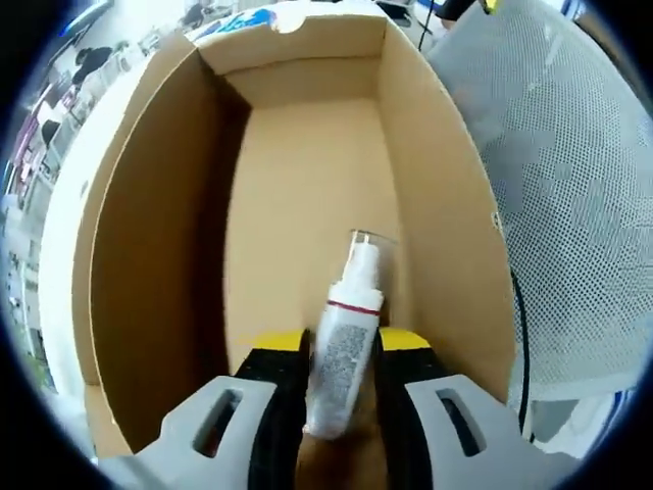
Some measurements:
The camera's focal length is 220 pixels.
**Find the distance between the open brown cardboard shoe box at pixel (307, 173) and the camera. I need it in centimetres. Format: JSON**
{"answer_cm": 15.1}

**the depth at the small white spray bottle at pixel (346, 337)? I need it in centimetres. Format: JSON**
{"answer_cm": 9.7}

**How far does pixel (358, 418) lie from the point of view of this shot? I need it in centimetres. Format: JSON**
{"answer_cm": 10.8}

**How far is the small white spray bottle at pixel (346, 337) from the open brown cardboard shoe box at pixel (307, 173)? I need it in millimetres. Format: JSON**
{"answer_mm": 112}

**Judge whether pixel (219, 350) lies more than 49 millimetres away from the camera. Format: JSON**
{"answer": true}

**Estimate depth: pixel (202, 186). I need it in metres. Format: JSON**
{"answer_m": 0.139}

